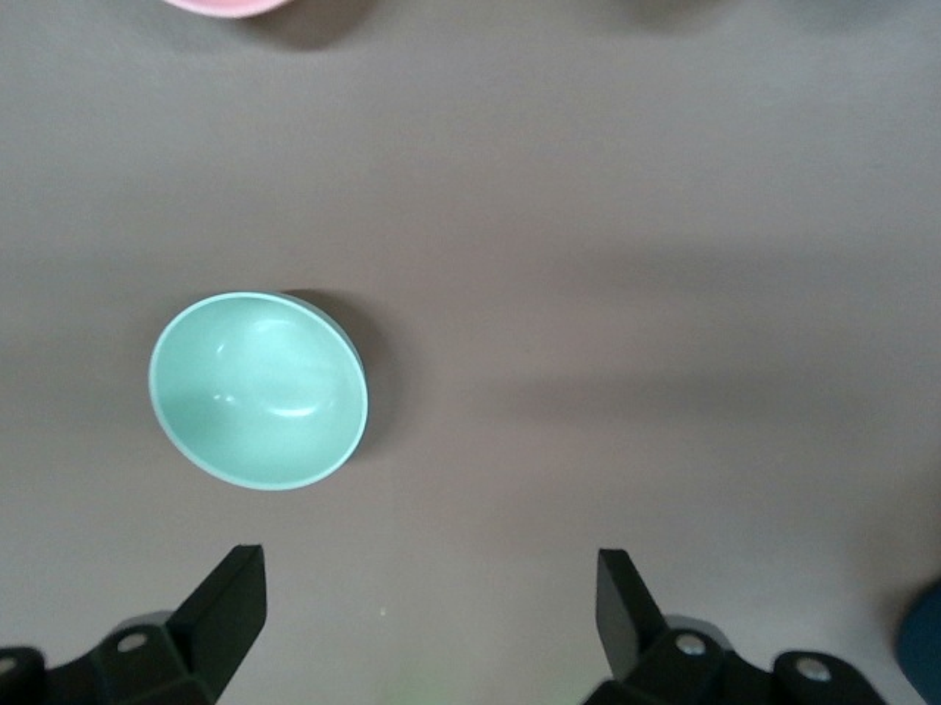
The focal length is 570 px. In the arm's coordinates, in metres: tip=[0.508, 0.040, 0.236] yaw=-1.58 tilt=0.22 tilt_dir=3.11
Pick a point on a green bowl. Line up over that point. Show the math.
Green bowl: at (256, 375)
Where the gripper would land: (455, 326)
Gap right in the image ~ -0.141 m
Gap up in the image ~ -0.033 m
Image right, in the arm's axes = (cos(yaw), sin(yaw)) = (cos(-1.58), sin(-1.58)) = (-0.009, -1.000)
Image up, in the arm's axes = (-sin(yaw), cos(yaw)) = (1.000, -0.009)
Move = gap right * image right + gap up * image up = -0.141 * (-0.009, -1.000) + (-0.033) * (1.000, -0.009) = (-0.032, 0.141) m
Target = tip + move = (0.508, 0.040) + (-0.032, 0.141) = (0.476, 0.181) m
Distance to move = sqrt((-0.032)**2 + 0.141**2) = 0.145 m
Already lined up (within 0.02 m)? 0.145 >= 0.02, so no
